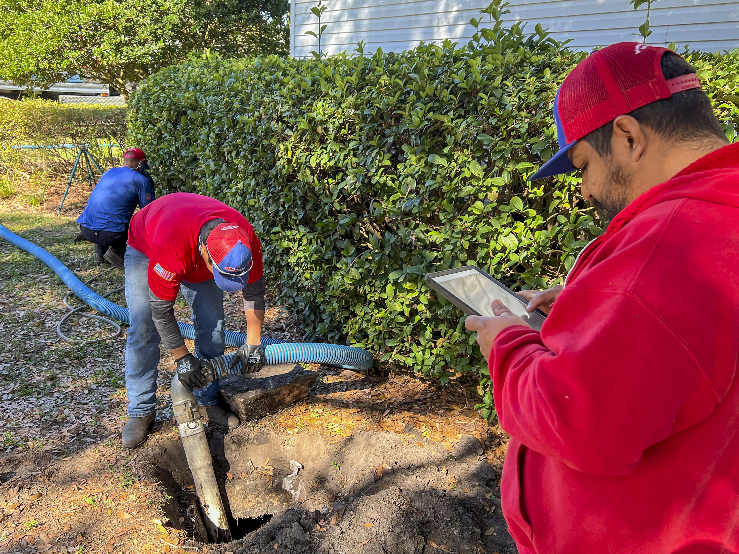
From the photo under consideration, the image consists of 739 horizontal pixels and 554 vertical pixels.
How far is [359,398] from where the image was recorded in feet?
13.3

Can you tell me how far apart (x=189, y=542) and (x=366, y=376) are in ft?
6.49

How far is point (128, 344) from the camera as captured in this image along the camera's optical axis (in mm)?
3504

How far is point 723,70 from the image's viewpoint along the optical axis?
262cm

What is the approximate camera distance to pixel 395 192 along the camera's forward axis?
3615 millimetres

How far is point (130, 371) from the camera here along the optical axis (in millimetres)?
3551

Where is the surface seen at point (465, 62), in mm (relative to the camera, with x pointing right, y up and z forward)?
(623, 1392, 3240)

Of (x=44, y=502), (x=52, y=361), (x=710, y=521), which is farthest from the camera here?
(x=52, y=361)

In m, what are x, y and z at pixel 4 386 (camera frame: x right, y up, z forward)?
(-3.10, -0.93, 4.24)

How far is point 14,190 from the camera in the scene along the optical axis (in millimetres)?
11289

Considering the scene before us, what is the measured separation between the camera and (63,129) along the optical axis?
1088cm

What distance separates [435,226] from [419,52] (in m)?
1.31

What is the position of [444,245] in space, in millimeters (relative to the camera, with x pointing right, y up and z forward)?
(503, 213, 3338)

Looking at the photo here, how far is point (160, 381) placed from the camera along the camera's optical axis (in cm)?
434

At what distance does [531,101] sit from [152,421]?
3.34m

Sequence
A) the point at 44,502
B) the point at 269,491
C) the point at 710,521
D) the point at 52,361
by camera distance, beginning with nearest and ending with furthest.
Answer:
the point at 710,521
the point at 44,502
the point at 269,491
the point at 52,361

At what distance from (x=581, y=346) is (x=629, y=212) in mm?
308

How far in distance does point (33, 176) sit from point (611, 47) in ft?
44.0

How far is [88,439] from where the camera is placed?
3559 mm

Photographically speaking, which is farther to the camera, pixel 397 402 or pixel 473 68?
pixel 397 402

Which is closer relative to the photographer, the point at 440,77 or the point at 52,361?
the point at 440,77

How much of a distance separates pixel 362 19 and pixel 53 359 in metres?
7.65
